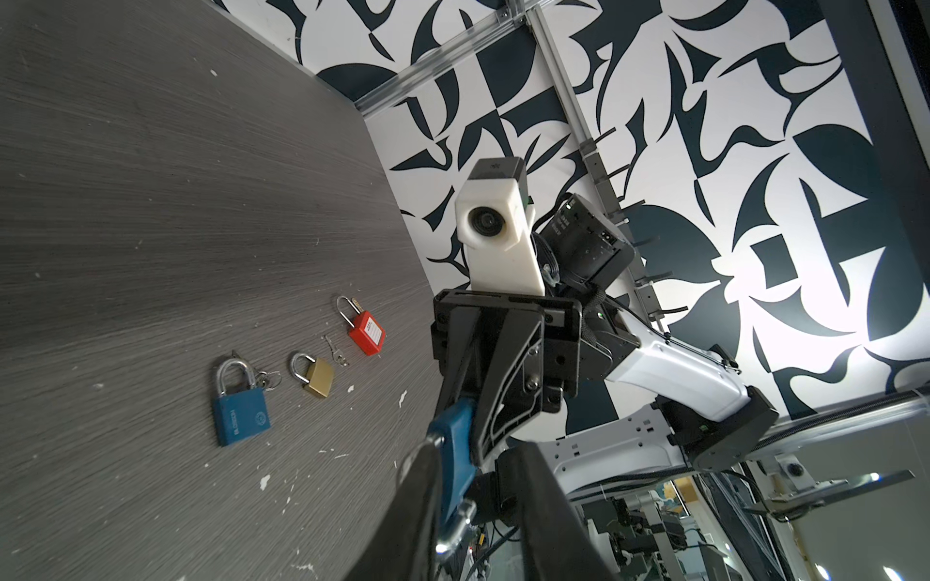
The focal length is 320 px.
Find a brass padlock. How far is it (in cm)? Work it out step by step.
Pixel: (317, 380)
Opposite edges: (289, 365), (331, 381)
Apparent size = √((331 − 289)² + (381 − 365)²) = 45 px
Physical size ≈ 4.7 cm
Depth = focal length × physical size ÷ apparent size = 320 × 4.7 ÷ 45 = 33.4 cm
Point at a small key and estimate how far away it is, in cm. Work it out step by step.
Pixel: (337, 354)
Opposite edges: (326, 335), (344, 366)
Apparent size = √((344 − 326)² + (366 − 335)²) = 36 px
Physical size ≈ 4.2 cm
Depth = focal length × physical size ÷ apparent size = 320 × 4.2 ÷ 36 = 37.3 cm
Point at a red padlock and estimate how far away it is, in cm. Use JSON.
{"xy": [366, 333], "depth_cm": 44.1}
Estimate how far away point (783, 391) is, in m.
0.702
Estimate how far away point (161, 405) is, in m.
0.227
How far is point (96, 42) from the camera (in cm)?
27.4
